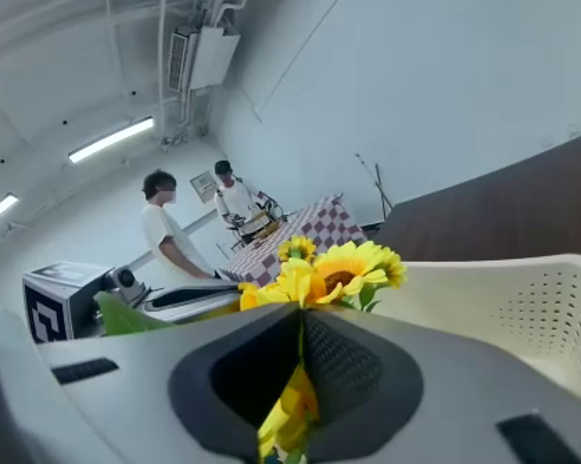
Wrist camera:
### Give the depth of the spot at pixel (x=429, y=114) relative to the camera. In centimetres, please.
119 cm

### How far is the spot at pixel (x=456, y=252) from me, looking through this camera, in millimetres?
328 mm

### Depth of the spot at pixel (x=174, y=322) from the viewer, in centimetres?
14 cm

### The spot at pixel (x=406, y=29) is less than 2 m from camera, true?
Yes

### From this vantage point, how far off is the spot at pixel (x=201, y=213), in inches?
147 in

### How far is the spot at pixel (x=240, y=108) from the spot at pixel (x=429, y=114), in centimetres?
250 cm

